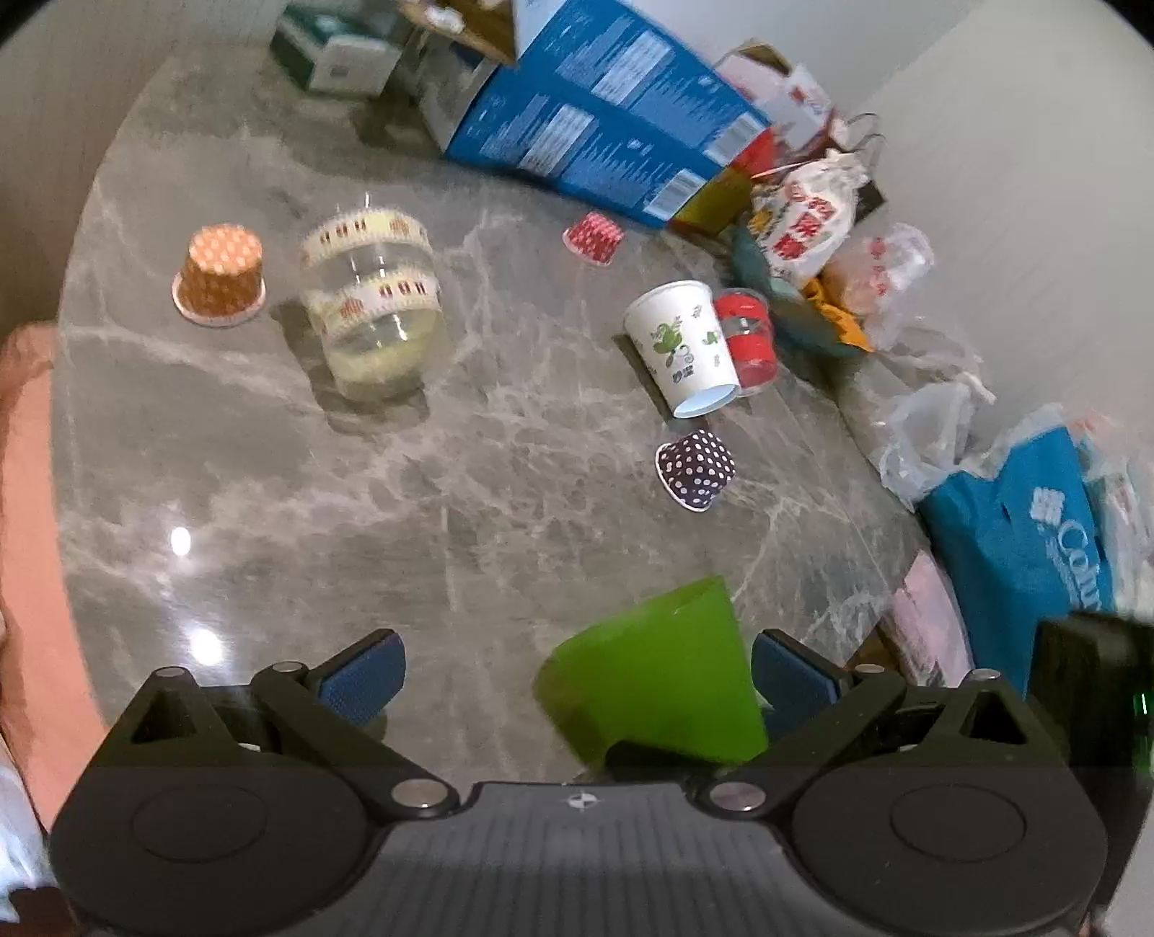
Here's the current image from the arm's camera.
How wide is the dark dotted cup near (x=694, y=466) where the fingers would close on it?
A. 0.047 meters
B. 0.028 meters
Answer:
A. 0.047 meters
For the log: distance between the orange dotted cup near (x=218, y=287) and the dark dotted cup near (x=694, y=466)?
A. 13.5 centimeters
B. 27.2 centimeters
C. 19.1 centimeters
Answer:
B. 27.2 centimeters
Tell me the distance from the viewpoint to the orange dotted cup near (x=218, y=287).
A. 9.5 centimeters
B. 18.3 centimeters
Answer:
B. 18.3 centimeters
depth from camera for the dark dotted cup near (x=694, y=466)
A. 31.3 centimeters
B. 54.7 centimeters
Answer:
A. 31.3 centimeters
